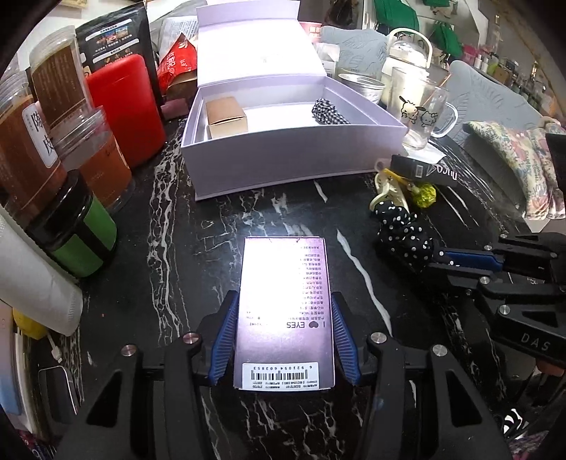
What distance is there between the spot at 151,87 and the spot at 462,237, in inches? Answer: 16.4 inches
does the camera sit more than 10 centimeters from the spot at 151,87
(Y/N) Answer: Y
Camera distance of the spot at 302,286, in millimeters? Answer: 116 millimeters
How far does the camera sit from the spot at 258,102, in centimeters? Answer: 31.7 centimeters
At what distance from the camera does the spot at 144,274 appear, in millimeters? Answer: 148 millimeters
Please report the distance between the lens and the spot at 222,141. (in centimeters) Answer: 15.3 centimeters
